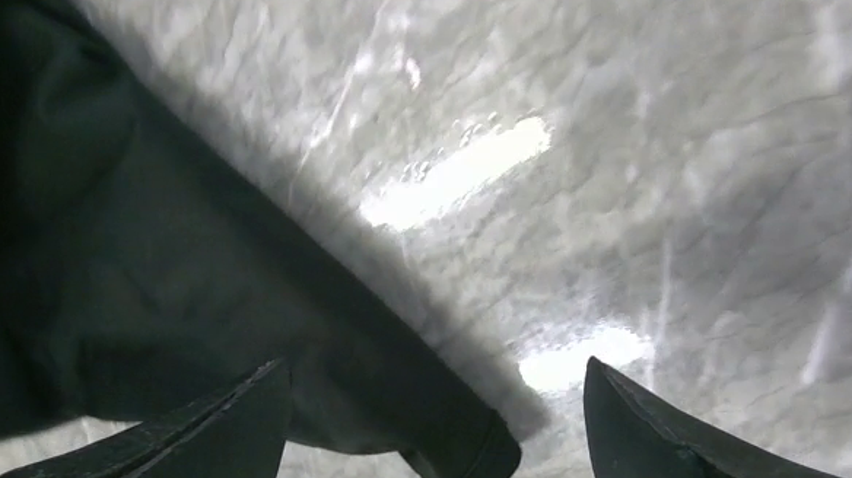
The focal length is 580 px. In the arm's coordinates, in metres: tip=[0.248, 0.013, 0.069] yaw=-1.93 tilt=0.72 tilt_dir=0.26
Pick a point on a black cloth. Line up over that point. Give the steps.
Black cloth: pixel (143, 279)
Where the gripper would land: (519, 309)
Gap right in the image ≈ -0.148 m
Gap up in the image ≈ 0.001 m
Image right, in the arm's axes = (cos(yaw), sin(yaw)) = (cos(-1.93), sin(-1.93)) = (-0.352, -0.936)
Image up, in the arm's axes = (-sin(yaw), cos(yaw)) = (0.936, -0.352)
Move = gap right × image right + gap up × image up = -0.148 × (-0.352, -0.936) + 0.001 × (0.936, -0.352) = (0.053, 0.138) m
Goal = tip + move = (0.248, 0.013) + (0.053, 0.138) = (0.301, 0.151) m
Length of the move = √(0.053² + 0.138²) = 0.148 m
Lined up before moving (within 0.02 m)? 0.148 ≥ 0.02, so no
